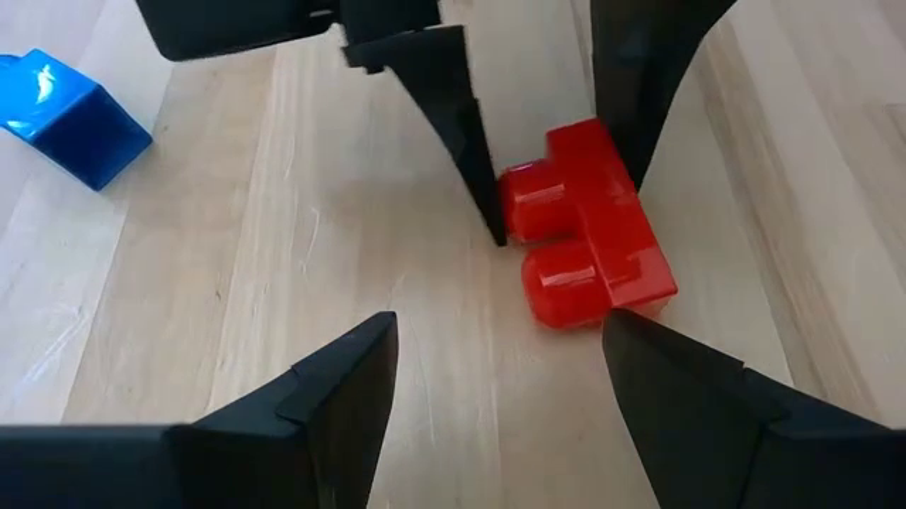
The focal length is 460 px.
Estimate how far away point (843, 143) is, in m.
0.181
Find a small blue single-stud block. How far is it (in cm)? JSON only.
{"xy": [61, 112], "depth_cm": 16.1}
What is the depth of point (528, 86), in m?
0.199
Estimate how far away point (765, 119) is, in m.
0.187
